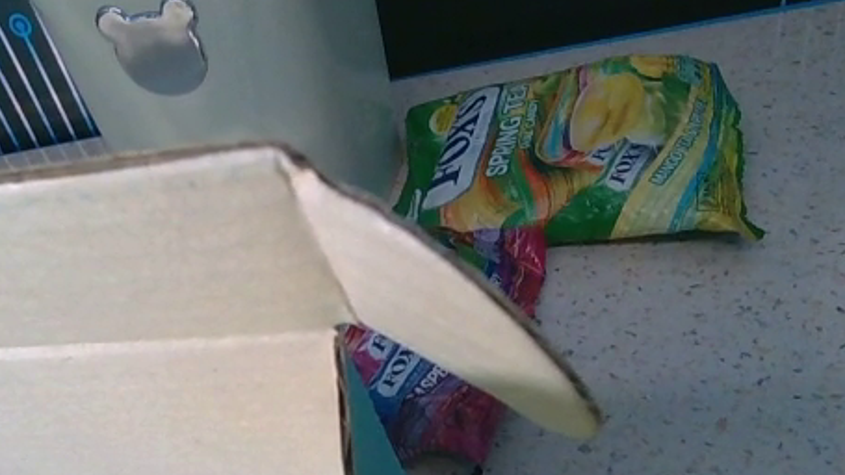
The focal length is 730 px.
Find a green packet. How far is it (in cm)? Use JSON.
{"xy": [613, 149], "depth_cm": 30.8}
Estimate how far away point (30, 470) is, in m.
0.117
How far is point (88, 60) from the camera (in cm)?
31.3
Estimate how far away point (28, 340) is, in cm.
8.2
